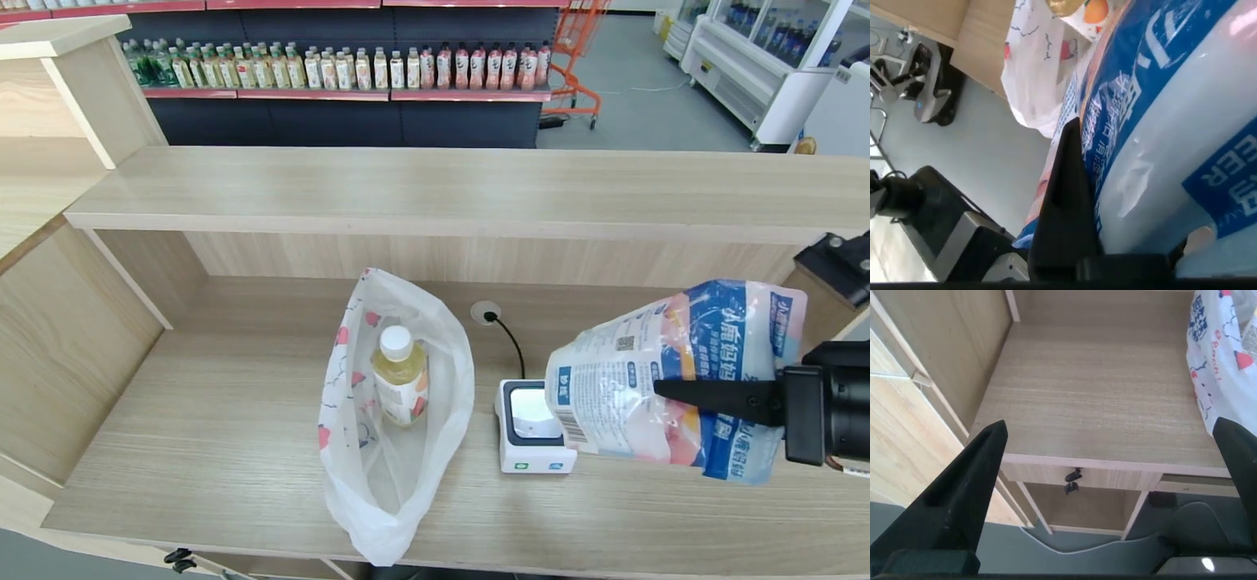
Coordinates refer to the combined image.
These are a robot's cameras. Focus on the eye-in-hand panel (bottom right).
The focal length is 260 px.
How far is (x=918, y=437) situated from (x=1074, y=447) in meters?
0.274

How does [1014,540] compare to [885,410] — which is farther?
[1014,540]

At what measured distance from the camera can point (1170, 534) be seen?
3.095 feet

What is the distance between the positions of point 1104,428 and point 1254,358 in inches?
9.87

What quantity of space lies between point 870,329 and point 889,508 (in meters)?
1.055

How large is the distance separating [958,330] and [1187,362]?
38.5 centimetres

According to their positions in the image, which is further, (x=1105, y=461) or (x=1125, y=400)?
(x=1125, y=400)

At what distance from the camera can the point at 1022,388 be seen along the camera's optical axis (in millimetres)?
463

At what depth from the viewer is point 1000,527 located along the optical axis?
100.5 cm

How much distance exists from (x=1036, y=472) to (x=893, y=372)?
247 millimetres

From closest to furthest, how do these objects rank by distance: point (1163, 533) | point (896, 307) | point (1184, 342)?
point (896, 307)
point (1184, 342)
point (1163, 533)

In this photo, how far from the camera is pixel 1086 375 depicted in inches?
18.51

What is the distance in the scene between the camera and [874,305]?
0.928ft

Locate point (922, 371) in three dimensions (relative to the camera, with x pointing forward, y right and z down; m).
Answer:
(0.356, -0.179, -0.080)

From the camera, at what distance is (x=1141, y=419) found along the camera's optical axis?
409mm

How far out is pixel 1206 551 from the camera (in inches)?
35.98

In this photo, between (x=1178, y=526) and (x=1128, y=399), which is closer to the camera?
(x=1128, y=399)

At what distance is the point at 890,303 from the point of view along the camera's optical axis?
29.4cm

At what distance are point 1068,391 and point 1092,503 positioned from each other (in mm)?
561

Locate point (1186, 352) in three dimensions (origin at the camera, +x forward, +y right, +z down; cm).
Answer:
(46.2, 21.6, -14.6)

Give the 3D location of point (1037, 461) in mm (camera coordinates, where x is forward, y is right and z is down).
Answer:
(399, -39, 40)

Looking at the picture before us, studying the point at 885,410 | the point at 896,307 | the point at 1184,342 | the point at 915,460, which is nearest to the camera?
the point at 896,307

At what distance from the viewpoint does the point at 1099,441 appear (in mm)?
392
